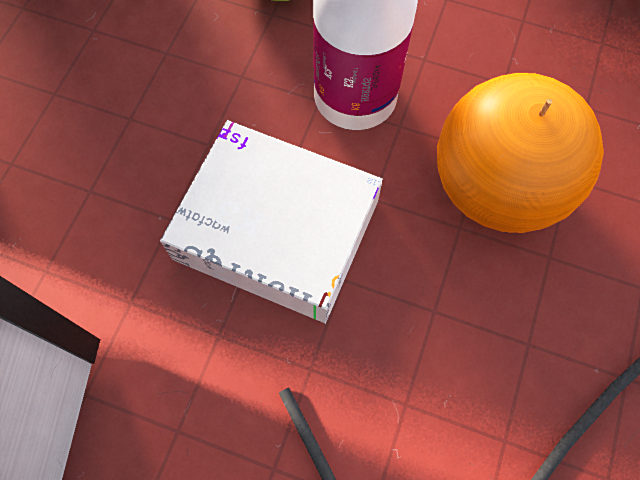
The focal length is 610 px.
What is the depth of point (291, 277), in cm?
29.3
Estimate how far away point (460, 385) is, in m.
0.304
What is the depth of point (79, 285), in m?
0.322
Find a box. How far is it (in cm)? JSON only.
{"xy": [273, 220], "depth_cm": 30.3}
